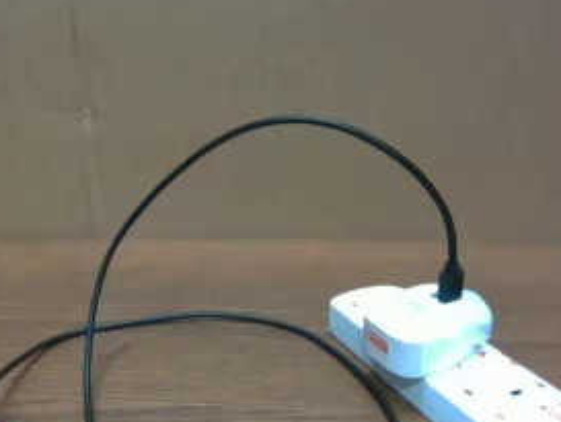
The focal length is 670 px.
Find the real distance, not the image one, between point (383, 256) and point (333, 328). A rough figure will do.

Approximately 158 mm.

What's the z-distance of point (321, 260) from the camera? A rough figure will do.

Approximately 595 mm.

Point (75, 15) — depth? A rough figure will do.

Approximately 570 mm.

